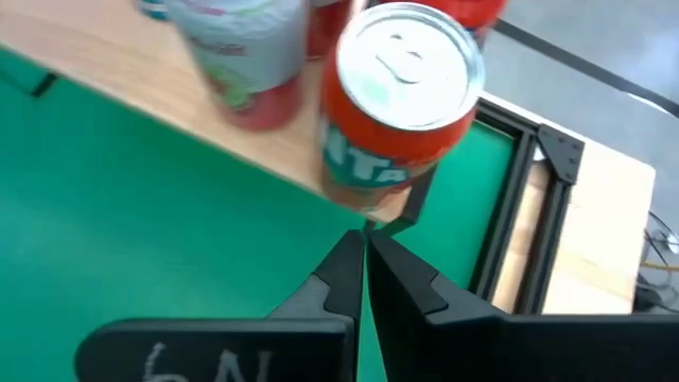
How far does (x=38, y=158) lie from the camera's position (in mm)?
363

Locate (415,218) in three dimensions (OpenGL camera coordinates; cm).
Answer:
(4.6, -1.8, -20.3)

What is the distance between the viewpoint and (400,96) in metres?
0.127

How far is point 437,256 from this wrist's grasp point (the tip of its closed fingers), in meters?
0.296

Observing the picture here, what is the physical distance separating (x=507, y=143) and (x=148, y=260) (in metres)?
0.434

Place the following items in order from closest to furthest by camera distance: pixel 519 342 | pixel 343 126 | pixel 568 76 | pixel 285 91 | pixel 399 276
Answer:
pixel 519 342 < pixel 399 276 < pixel 343 126 < pixel 285 91 < pixel 568 76

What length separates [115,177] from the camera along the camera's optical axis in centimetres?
36.7

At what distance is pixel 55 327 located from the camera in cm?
32.5

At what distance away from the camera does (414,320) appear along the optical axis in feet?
0.201

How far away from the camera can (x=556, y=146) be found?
0.416 metres

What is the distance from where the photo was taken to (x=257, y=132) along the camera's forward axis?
24.2 centimetres

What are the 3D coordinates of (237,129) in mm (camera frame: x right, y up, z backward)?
(-70, 40, -241)

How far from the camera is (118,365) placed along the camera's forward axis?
3.4cm

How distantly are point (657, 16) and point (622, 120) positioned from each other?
632mm

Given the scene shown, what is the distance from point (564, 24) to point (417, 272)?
201.5 cm

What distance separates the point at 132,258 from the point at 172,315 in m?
0.072

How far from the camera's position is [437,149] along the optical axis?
0.137m

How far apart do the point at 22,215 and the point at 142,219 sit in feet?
0.383

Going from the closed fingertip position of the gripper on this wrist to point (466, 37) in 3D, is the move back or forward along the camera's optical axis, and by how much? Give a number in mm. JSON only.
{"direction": "forward", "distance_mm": 25}

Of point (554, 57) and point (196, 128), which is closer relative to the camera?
point (196, 128)

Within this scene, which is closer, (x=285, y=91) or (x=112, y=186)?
(x=285, y=91)

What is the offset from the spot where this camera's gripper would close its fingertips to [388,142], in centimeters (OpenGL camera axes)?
(0.9, 3.6, -2.3)

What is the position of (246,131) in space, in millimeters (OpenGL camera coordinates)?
(-62, 39, -237)

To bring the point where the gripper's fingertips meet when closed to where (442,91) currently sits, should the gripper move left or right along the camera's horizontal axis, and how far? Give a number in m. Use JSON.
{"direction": "right", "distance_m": 0.029}

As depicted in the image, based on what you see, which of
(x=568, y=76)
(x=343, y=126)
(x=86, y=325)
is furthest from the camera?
(x=568, y=76)

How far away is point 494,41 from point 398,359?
1.767 meters

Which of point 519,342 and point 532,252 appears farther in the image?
point 532,252
